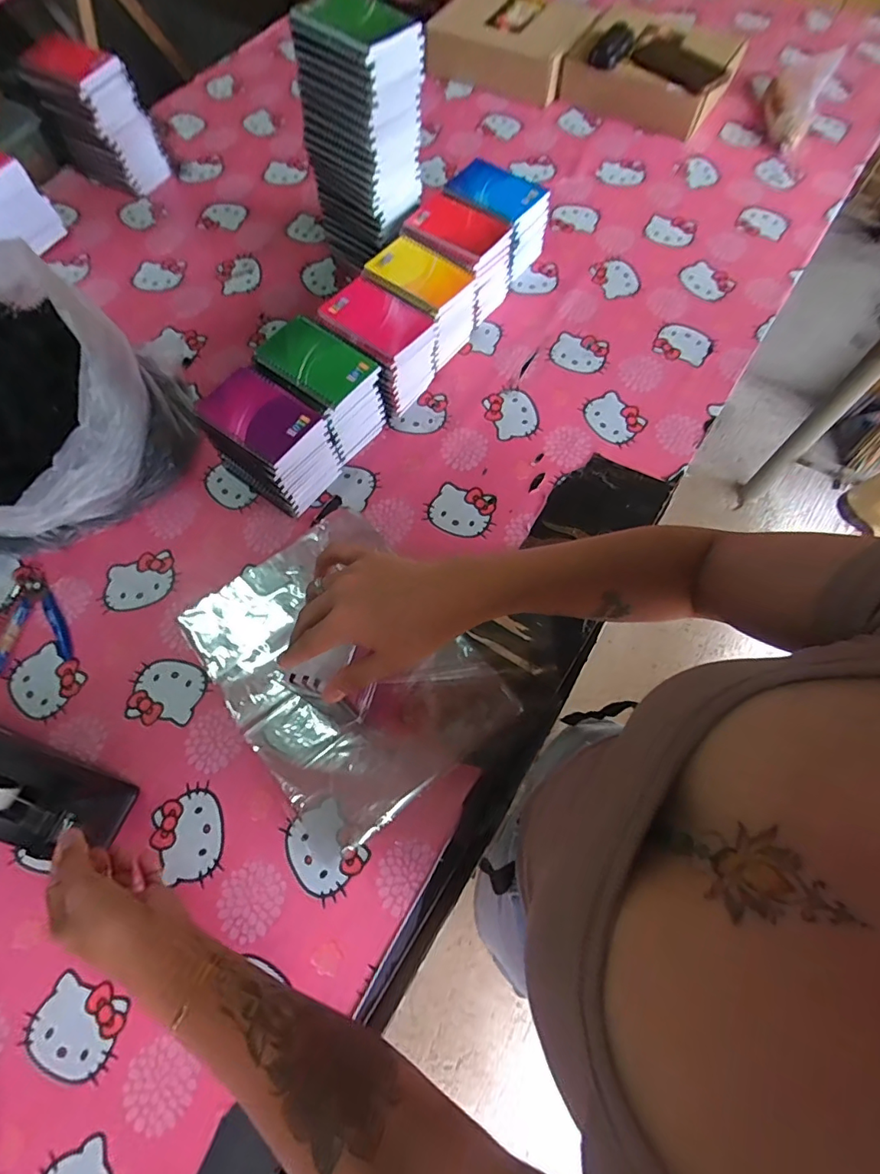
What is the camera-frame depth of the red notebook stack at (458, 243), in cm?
75.7
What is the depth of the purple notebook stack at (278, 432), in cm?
62.9
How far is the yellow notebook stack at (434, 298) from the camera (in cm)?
72.6
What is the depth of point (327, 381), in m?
0.617
